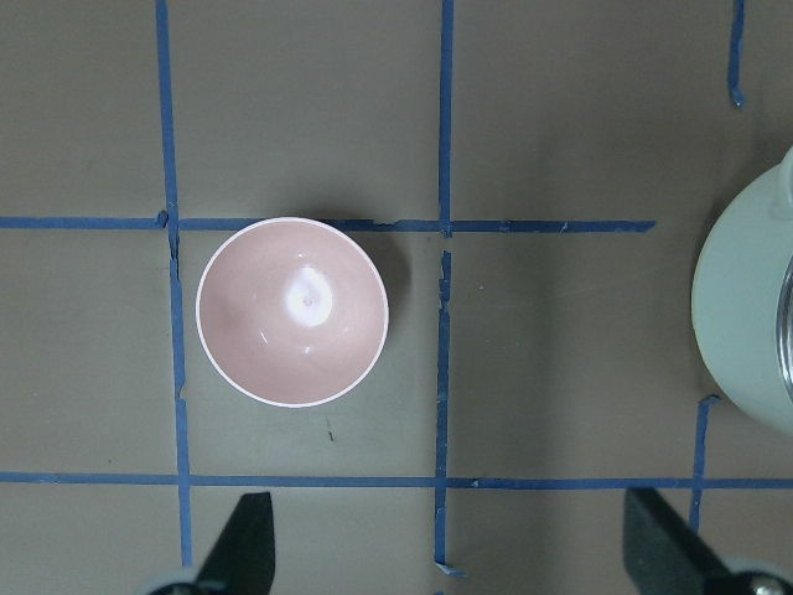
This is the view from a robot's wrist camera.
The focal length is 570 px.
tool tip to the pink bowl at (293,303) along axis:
35.2 centimetres
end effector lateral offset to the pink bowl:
Left: 10.8 centimetres
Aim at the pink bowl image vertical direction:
Up
